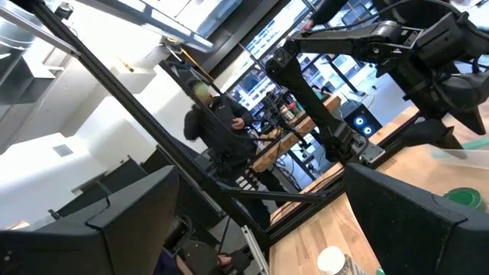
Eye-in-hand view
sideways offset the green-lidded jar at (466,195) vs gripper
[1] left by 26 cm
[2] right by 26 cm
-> 2
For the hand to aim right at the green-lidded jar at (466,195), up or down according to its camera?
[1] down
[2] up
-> 1
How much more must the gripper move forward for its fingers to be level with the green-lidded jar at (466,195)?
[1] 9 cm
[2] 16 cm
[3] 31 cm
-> 2
